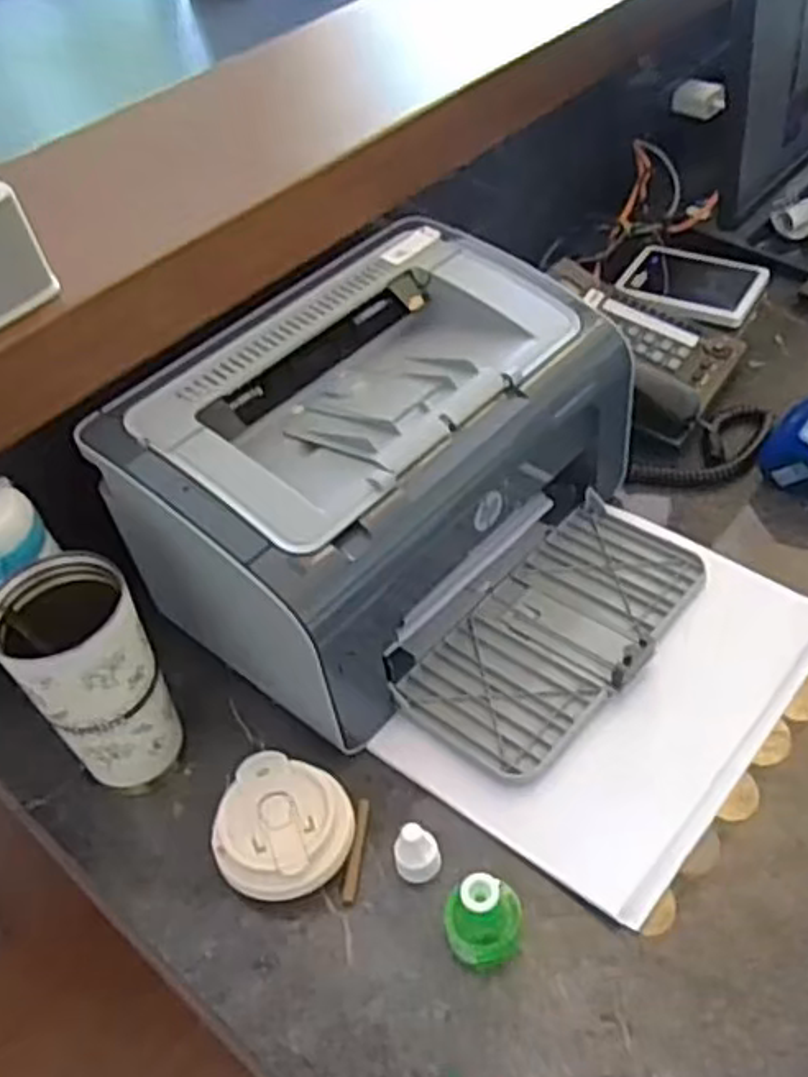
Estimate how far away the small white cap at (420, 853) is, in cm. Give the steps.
Edge pixels: (416, 822), (416, 885)
Physical size ≈ 3.9 cm
Size in the image = 885 − 822 = 63 px
Focal length ≈ 930 px
Distance = focal length × physical size / size in the image = 930 × 3.9 / 63 = 57.6 cm
